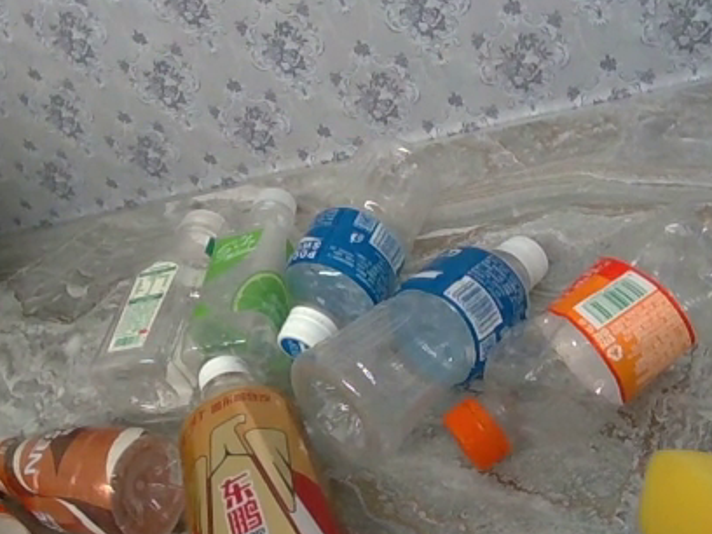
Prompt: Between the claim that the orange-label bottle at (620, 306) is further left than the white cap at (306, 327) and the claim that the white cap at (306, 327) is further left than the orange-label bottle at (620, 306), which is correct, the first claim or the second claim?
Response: the second claim

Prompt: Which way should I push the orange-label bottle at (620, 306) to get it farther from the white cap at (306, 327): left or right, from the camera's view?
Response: right

